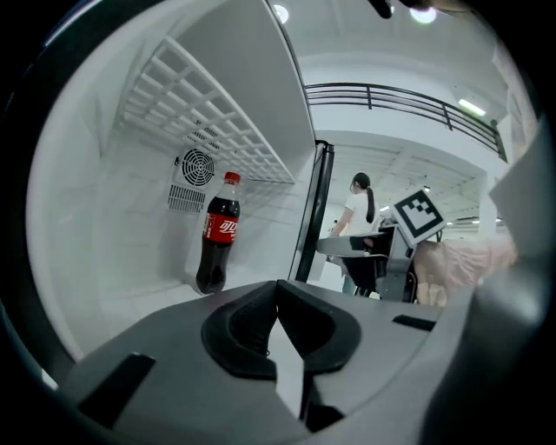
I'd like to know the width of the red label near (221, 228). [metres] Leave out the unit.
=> 0.058
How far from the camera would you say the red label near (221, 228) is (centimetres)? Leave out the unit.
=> 21.9
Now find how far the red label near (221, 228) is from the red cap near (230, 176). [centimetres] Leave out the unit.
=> 9.7
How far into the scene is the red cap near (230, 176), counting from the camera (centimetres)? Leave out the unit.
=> 23.2
